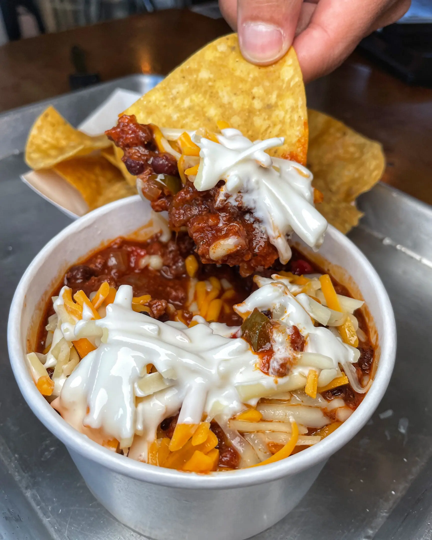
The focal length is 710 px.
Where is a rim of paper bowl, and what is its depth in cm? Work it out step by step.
Location: (169, 473)
Edge pixels: (15, 373), (377, 403)
Size in pixels = sqrt((377 - 15)^2 + (403 - 373)^2) = 363 px
Real size: about 9.6 cm
Distance from the camera = focal length * real size / size in pixels = 710 * 9.6 / 363 = 18.8 cm
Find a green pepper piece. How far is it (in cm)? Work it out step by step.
Location: (256, 330)
Edge pixels: (255, 308), (258, 351)
Size in pixels = sqrt((258 - 255)^2 + (351 - 308)^2) = 43 px
Real size: about 1.2 cm
Distance from the camera = focal length * real size / size in pixels = 710 * 1.2 / 43 = 19.8 cm
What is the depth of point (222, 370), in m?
0.196
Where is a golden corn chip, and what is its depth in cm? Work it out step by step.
Location: (232, 97)
Edge pixels: (144, 94), (305, 107)
Size in pixels = sqrt((305 - 144)^2 + (107 - 94)^2) = 162 px
Real size: about 5.7 cm
Distance from the camera = focal length * real size / size in pixels = 710 * 5.7 / 162 = 25.0 cm
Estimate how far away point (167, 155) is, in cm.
23.8
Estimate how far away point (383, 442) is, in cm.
24.5
